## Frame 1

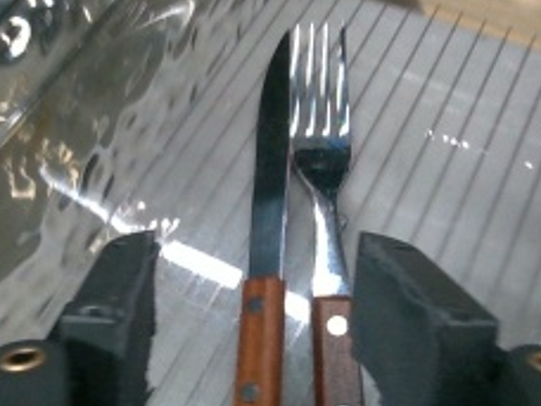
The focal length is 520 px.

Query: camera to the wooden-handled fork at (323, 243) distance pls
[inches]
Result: 7.2 in.
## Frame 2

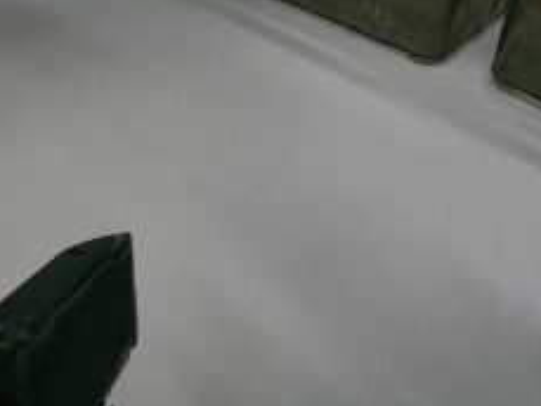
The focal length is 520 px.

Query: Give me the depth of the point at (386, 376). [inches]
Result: 5.1 in.
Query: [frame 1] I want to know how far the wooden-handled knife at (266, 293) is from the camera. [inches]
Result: 6.5 in.
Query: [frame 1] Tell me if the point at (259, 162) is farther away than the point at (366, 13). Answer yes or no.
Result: No.
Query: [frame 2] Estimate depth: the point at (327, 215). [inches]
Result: 6.7 in.
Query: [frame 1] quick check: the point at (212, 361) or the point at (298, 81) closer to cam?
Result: The point at (212, 361).
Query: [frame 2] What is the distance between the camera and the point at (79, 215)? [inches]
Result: 7.1 in.
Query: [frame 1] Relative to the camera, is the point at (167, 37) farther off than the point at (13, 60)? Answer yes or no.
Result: Yes.
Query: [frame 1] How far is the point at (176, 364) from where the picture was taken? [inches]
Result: 6.5 in.
